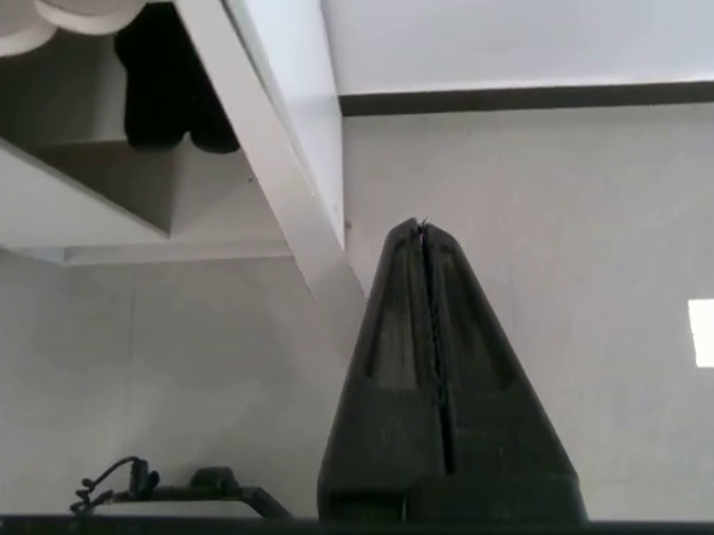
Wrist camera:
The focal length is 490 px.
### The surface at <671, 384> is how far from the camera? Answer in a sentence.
In this image, the depth of the surface at <671, 384> is roughly 993 mm.

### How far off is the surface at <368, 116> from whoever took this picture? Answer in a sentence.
The camera is separated from the surface at <368, 116> by 1090 mm.

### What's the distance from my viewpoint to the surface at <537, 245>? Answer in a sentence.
The estimated depth of the surface at <537, 245> from the camera is 1051 mm.

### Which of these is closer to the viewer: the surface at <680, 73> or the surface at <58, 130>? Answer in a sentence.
Comparing the surface at <680, 73> with the surface at <58, 130>, the nearer to the camera is the surface at <58, 130>.

